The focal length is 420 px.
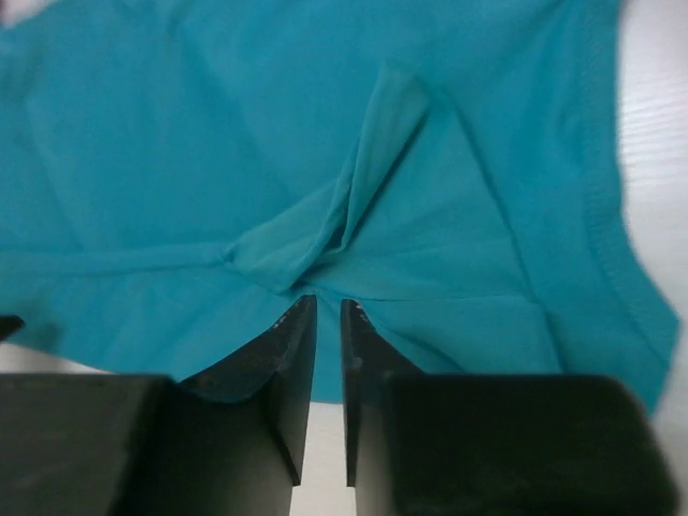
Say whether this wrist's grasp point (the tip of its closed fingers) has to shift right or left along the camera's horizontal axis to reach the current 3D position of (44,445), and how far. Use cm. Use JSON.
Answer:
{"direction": "left", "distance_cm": 1.7}

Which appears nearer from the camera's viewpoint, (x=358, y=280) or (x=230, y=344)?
(x=358, y=280)

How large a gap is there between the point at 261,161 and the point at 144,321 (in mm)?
163

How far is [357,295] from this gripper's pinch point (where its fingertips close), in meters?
0.076

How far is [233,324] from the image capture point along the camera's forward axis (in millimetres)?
276

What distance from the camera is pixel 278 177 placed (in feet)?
0.831

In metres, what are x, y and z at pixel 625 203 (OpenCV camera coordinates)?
(0.113, -0.024, 0.168)

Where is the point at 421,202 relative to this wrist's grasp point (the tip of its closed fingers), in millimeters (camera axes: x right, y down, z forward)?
(44, -46, 53)

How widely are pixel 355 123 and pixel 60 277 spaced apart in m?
0.326

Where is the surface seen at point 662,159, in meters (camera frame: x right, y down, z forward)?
(0.123, -0.041, 0.161)

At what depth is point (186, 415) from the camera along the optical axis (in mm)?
46

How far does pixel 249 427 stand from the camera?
74 mm

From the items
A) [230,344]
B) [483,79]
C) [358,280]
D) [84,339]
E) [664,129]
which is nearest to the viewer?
[664,129]

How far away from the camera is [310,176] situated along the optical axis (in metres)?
0.241

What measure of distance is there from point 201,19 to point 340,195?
17.9cm

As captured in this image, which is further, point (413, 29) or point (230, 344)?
point (230, 344)

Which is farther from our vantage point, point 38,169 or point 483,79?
point 38,169

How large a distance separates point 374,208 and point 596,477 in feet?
0.622

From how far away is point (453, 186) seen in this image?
19.5 cm

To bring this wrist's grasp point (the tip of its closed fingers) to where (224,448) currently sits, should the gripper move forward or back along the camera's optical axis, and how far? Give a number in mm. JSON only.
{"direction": "back", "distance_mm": 90}

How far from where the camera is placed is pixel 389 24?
0.706 feet

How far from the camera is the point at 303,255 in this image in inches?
8.86

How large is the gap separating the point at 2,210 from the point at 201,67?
32.9 cm

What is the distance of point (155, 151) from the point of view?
31.5 centimetres

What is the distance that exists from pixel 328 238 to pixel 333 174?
3.8cm

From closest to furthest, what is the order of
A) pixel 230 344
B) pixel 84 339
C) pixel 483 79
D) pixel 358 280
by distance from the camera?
pixel 483 79, pixel 358 280, pixel 230 344, pixel 84 339

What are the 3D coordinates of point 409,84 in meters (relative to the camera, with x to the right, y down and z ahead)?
(0.030, -0.082, 0.192)
